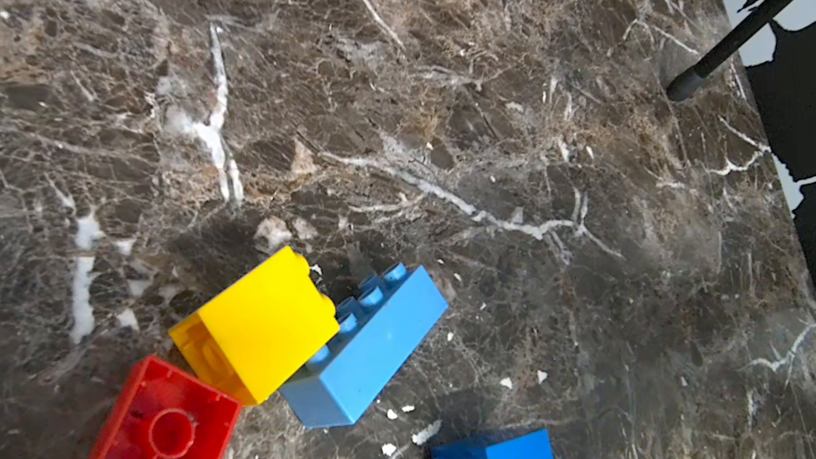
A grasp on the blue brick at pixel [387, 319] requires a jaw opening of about 25 millimeters.
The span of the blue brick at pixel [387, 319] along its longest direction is 70 millimeters.
